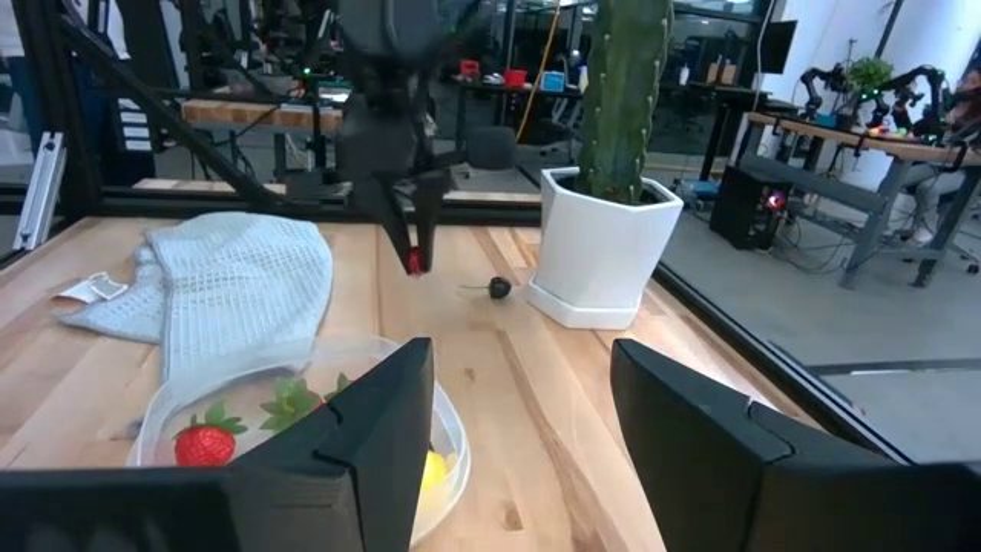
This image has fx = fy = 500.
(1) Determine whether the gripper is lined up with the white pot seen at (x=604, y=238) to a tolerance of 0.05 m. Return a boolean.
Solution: false
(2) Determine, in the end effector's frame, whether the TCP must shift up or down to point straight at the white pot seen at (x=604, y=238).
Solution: For pointing at the white pot seen at (x=604, y=238), the required vertical shift in the end effector's frame is down.
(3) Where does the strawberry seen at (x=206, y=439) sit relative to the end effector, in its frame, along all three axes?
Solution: 0.172 m left, 0.133 m down and 0.135 m forward, gripper frame.
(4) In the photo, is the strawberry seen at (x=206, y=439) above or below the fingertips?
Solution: The strawberry seen at (x=206, y=439) appears below the fingertips in the photo.
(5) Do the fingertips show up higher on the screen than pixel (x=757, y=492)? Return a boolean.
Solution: True.
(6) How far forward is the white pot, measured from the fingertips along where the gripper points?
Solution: Approximately 0.333 m.
